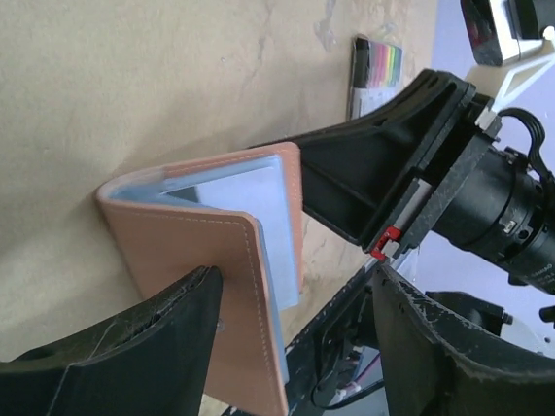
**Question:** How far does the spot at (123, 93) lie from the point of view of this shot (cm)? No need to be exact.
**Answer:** About 17 centimeters.

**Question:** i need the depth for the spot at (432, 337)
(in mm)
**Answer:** 80 millimeters.

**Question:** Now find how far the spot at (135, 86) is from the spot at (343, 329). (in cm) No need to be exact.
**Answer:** Approximately 33 centimeters.

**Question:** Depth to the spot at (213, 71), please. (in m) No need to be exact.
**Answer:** The depth is 0.21 meters.

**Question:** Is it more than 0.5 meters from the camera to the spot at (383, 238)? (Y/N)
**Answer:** N

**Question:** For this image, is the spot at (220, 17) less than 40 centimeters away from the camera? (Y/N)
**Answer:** Y

